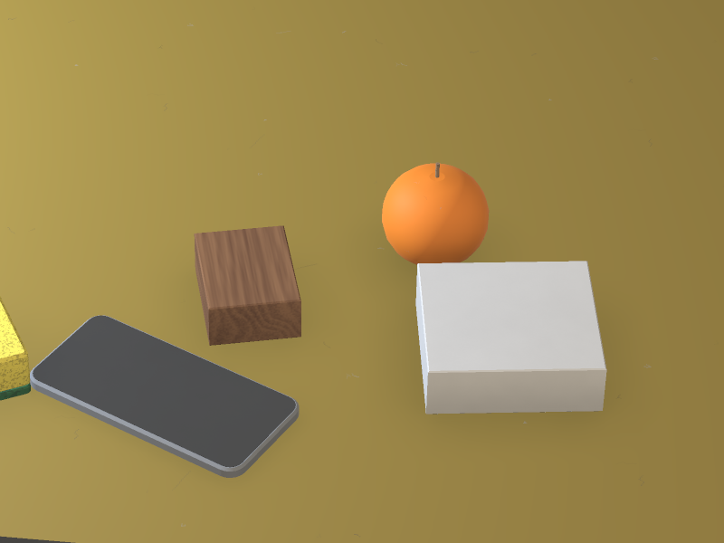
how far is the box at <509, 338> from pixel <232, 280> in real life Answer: They're about 0.18 m apart.
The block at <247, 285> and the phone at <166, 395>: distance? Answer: The distance is about 0.09 m.
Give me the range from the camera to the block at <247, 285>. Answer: It's about 1.60 m away.
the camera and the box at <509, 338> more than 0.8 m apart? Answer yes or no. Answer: yes
